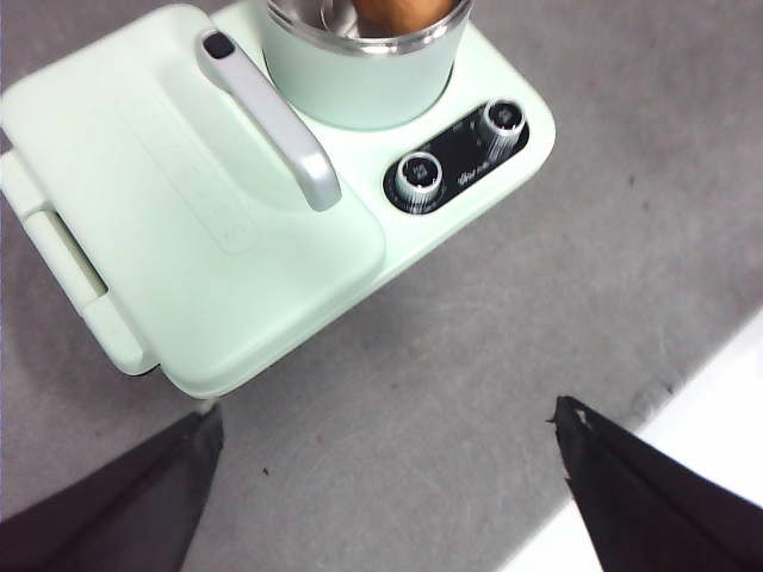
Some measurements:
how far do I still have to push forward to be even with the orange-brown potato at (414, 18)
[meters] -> 0.301 meters
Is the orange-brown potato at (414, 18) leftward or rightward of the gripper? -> Right
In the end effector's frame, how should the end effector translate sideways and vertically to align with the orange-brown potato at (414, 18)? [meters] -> Right: 0.015 meters; up: 0.112 meters
